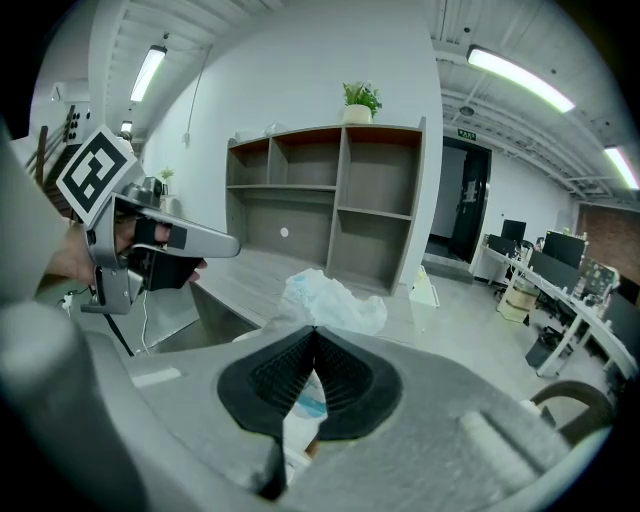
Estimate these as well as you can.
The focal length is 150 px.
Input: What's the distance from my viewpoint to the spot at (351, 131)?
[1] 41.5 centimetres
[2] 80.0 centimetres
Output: 1
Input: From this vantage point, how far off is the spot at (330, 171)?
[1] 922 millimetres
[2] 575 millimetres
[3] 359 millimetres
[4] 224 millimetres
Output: 2
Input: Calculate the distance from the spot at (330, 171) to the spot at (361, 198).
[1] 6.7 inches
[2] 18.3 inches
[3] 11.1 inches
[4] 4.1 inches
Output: 1
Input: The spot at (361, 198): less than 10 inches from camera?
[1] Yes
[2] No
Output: 2
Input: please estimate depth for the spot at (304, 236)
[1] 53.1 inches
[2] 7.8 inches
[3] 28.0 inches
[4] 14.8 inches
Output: 3
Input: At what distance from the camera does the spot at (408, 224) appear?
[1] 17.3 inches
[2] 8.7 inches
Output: 1
